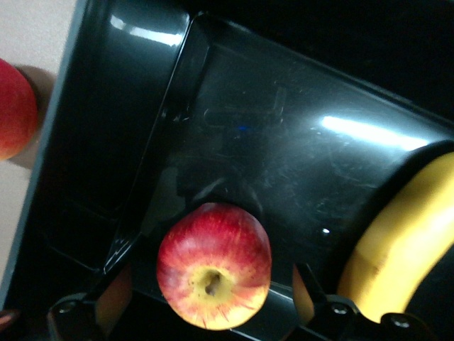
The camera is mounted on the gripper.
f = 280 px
### If the banana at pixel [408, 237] tows the apple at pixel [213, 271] behind it, which way is the pair heading in the image, left or right?
right

### To narrow the gap between the banana and the apple by nudging only the apple, which side of the apple do you touch, left or right, in the camera's view?
left

